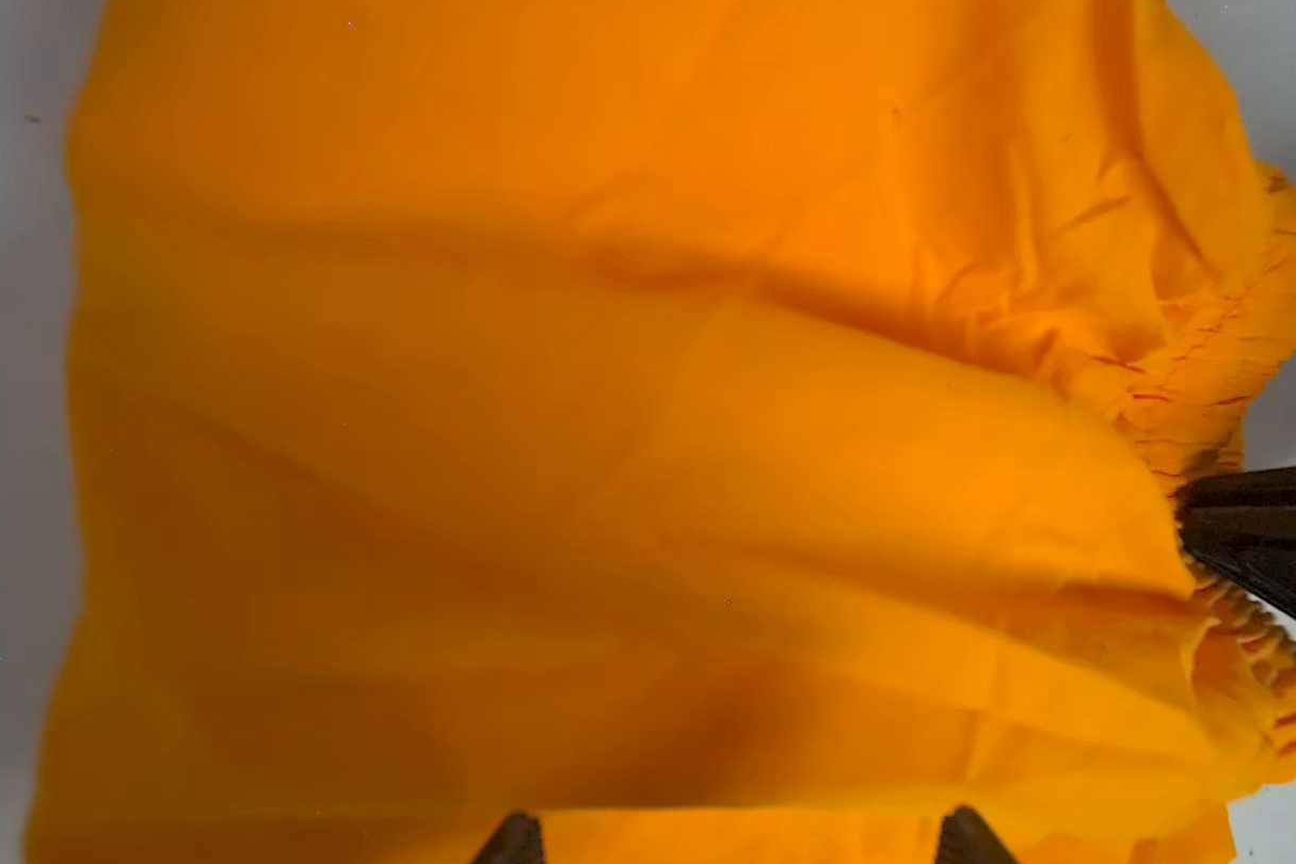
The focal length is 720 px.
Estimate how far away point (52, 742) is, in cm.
12.0
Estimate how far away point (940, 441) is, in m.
0.137
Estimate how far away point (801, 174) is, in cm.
14.8
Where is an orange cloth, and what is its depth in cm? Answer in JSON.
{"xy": [702, 265], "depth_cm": 14.4}
